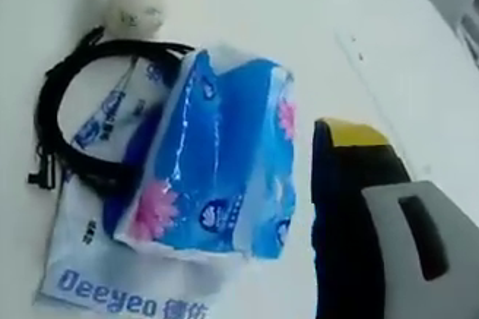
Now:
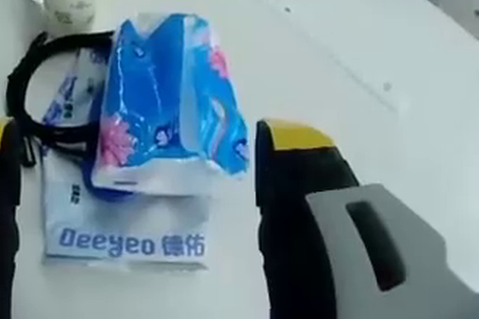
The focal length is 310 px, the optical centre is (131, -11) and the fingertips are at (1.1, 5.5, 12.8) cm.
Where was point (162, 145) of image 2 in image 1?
[207, 226]
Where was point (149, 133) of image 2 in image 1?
[196, 208]
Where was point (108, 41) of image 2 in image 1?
[174, 62]
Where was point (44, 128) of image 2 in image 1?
[74, 151]
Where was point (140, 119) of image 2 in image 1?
[193, 191]
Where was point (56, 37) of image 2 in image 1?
[113, 38]
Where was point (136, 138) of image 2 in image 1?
[180, 211]
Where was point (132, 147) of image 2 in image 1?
[172, 220]
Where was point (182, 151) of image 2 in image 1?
[228, 247]
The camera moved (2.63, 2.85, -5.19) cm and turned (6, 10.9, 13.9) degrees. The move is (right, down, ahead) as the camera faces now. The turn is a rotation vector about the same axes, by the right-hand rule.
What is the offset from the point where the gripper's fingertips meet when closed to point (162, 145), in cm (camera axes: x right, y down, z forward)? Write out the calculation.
Match in image 1: (207, 226)
Lens distortion: too large to triangulate
Depth ≈ 15.7 cm
Right of the camera ≈ 1.8 cm
Down from the camera ≈ 8.7 cm
Offset = (right, down, depth) - fingertips = (1.8, 8.7, 15.7) - (1.1, 5.5, 12.8) = (0.7, 3.2, 2.9) cm
Between the fingers? no
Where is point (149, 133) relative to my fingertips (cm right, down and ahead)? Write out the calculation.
Match in image 1: (196, 208)
Lens distortion: too large to triangulate
Depth ≈ 16.6 cm
Right of the camera ≈ 1.1 cm
Down from the camera ≈ 8.4 cm
Offset = (right, down, depth) - fingertips = (1.1, 8.4, 16.6) - (1.1, 5.5, 12.8) = (0.0, 2.9, 3.8) cm
Between the fingers? no
